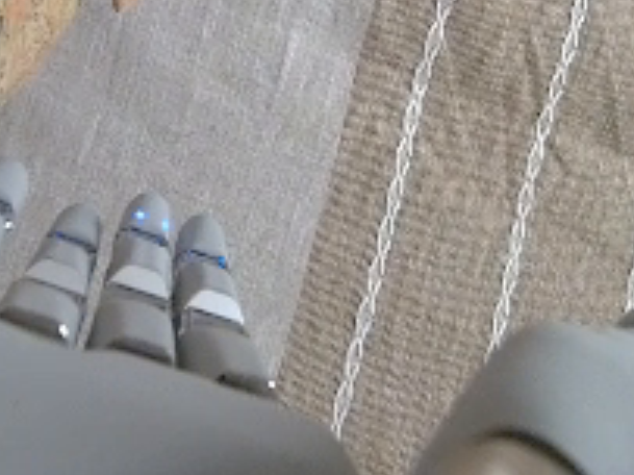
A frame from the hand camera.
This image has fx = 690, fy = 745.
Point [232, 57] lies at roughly 0.515 m from the camera.
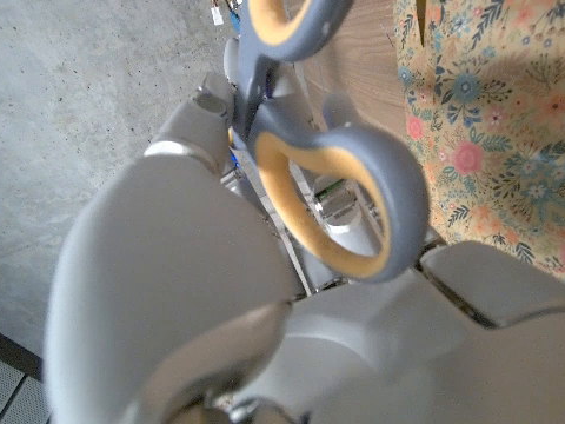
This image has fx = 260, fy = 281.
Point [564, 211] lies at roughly 0.136 m from the camera.
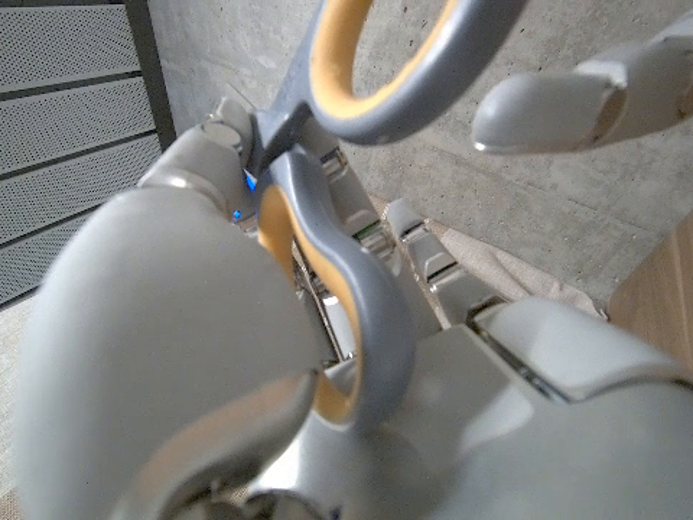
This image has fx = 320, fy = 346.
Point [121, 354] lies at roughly 0.044 m from the camera.
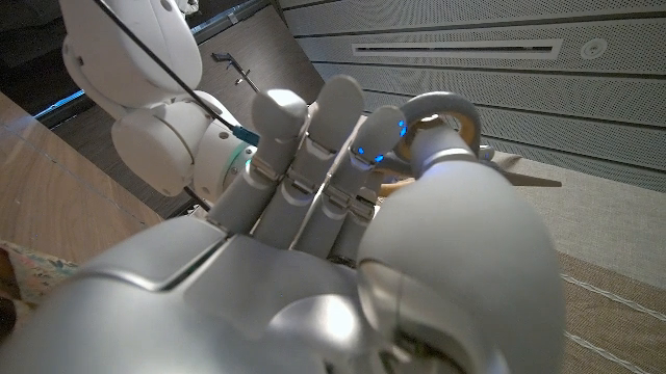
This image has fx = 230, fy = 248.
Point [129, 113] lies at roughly 0.203 m from the camera.
